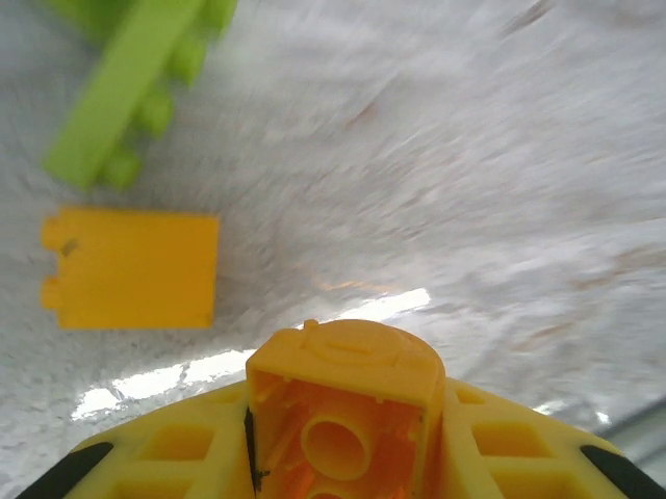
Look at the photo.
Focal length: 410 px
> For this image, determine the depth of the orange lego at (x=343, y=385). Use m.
0.067m
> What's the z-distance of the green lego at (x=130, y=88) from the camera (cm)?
8.6cm
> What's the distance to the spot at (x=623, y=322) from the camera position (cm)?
19.9cm
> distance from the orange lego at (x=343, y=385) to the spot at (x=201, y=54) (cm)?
8.0cm
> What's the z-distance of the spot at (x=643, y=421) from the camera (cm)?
21.5cm
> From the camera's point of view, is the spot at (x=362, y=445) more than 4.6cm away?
Yes
